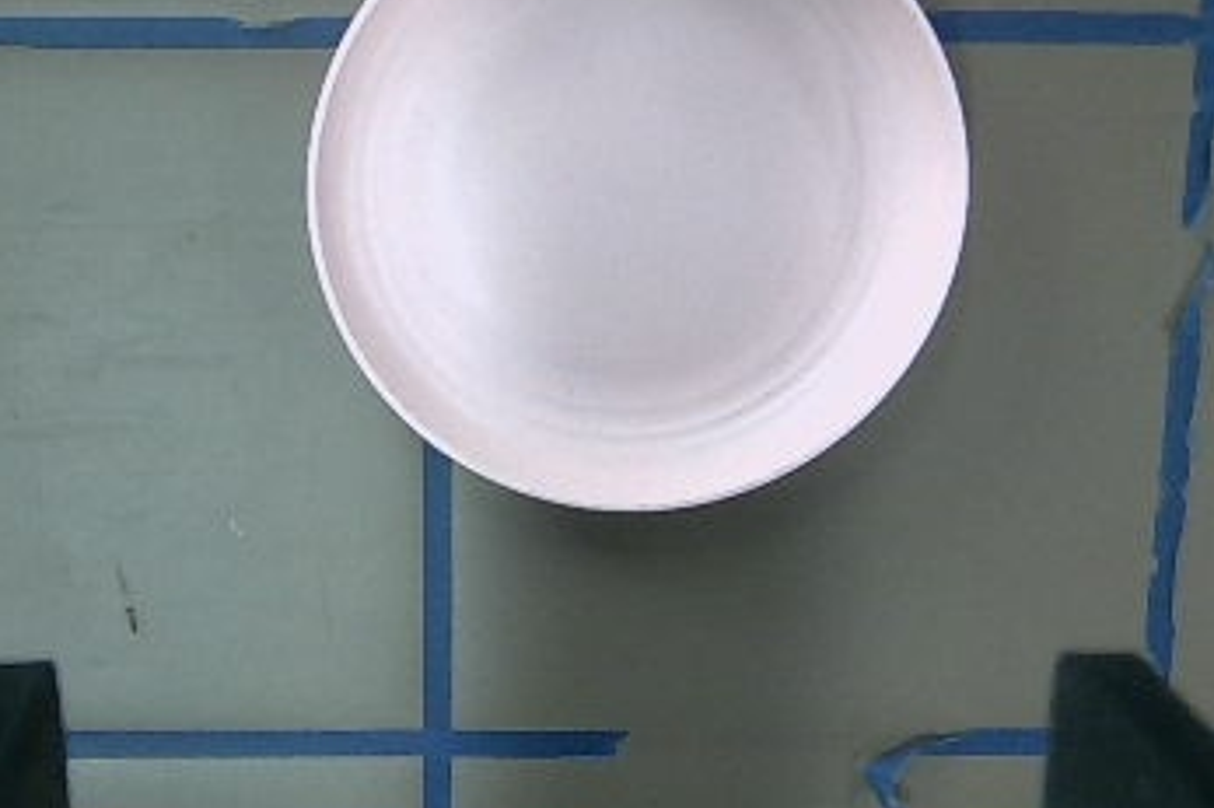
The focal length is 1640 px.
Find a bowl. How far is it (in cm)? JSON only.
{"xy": [634, 166], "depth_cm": 50.6}
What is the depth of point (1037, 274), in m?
0.52
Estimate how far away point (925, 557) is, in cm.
53.8
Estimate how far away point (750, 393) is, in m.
0.51
